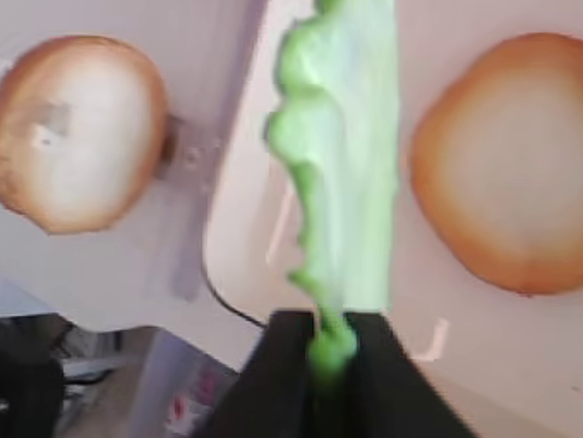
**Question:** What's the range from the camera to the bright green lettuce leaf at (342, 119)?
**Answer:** Roughly 4.7 inches.

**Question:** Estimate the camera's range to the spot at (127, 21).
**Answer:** Roughly 18.2 inches.

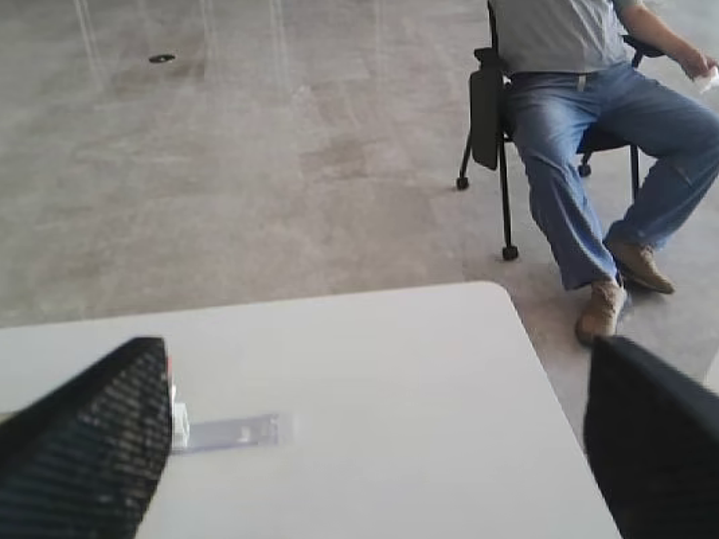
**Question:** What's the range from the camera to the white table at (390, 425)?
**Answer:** Roughly 26.4 inches.

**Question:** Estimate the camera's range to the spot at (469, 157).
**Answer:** Roughly 103.7 inches.

